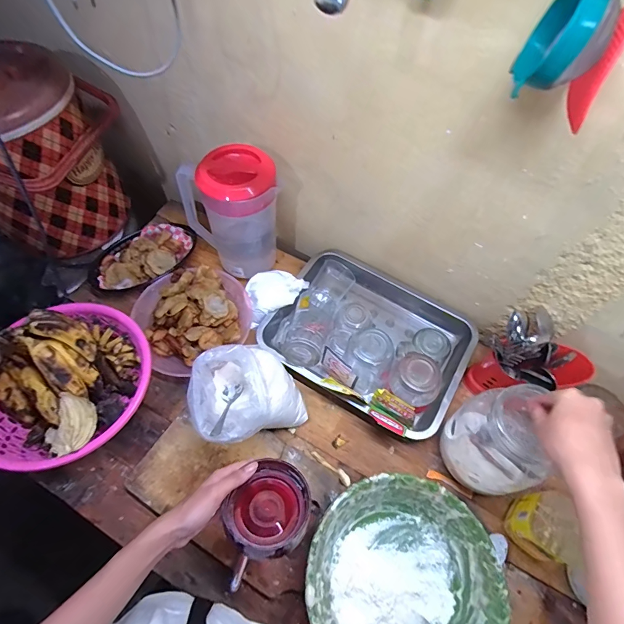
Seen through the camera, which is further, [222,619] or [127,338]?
[127,338]

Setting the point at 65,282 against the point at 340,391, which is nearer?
the point at 340,391

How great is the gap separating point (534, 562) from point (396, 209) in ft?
1.83

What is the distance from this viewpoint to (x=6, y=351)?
0.54m

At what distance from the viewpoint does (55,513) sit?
3.986ft

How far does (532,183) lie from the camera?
470 mm

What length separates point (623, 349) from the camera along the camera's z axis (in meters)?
0.58

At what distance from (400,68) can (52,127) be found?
0.59 meters

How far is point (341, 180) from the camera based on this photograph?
2.158ft

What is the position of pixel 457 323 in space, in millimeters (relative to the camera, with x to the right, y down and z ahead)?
(275, 22, 720)

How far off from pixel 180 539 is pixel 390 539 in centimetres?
30.9

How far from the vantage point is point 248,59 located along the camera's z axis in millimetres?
551

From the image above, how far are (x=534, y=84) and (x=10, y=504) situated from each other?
63.46 inches

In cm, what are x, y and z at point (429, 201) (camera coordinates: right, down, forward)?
(17.8, -16.7, 57.7)

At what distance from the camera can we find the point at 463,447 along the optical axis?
0.56 meters

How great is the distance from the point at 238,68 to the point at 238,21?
0.06 m

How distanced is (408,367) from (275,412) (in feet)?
0.70

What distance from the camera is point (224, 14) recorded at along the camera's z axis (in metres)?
0.53

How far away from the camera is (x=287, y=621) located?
50.3cm

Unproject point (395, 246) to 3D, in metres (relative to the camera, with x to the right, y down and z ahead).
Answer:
(0.150, -0.117, 0.685)

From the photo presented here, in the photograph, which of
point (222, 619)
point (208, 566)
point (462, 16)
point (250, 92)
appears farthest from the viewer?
point (250, 92)

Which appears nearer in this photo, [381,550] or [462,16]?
[462,16]

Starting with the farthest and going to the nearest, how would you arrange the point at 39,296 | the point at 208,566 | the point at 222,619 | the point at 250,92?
the point at 39,296
the point at 250,92
the point at 208,566
the point at 222,619
